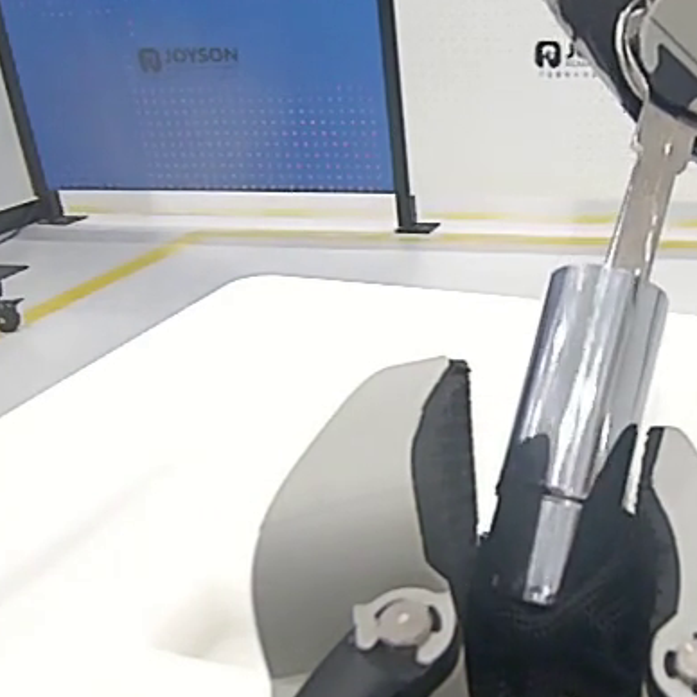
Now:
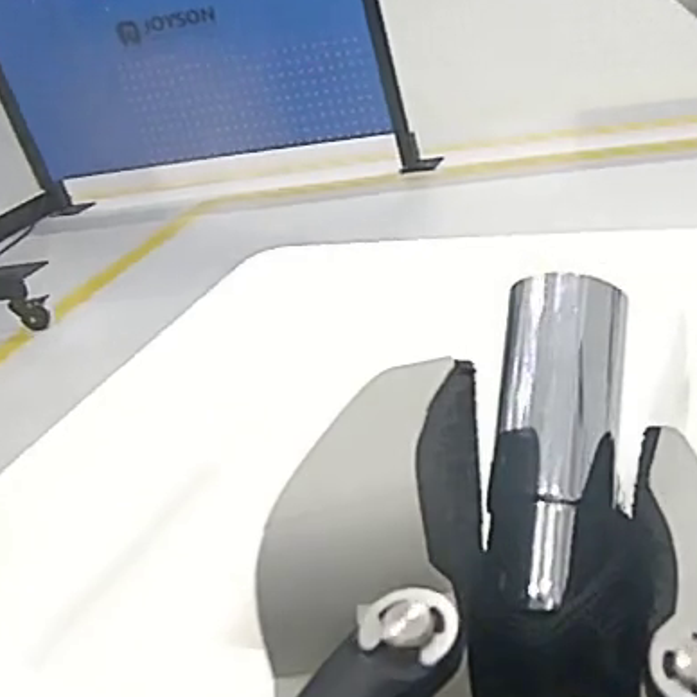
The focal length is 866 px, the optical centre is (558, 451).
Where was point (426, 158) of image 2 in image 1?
[423, 222]
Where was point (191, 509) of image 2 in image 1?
[137, 508]
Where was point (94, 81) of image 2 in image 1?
[107, 101]
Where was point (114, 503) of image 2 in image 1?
[56, 497]
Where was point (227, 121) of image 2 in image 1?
[232, 158]
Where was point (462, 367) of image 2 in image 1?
moved
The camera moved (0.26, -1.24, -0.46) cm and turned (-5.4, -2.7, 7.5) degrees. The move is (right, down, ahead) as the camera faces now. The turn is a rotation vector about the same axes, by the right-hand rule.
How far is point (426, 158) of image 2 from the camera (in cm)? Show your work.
Match in image 1: (423, 222)
Lens distortion: small
With the camera's turn undone = (423, 222) rotated by (5.4, 2.7, -7.5) degrees = (426, 152)
Shift in y = 152 − 158 = -6 px, too small to triangulate
Estimated depth ≈ 321.0 cm
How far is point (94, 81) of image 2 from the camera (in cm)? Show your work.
Match in image 1: (107, 101)
Lens distortion: too large to triangulate
Estimated depth ≈ 317.1 cm
